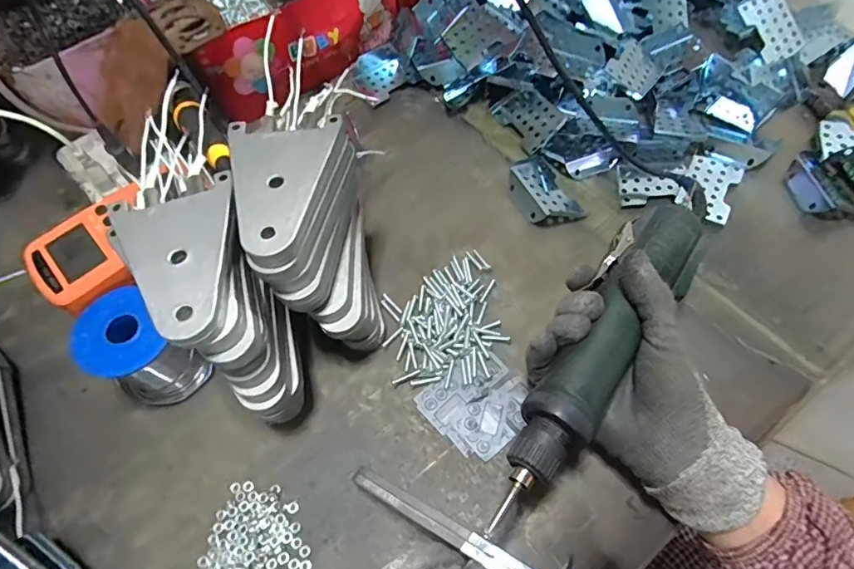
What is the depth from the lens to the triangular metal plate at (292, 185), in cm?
27.4
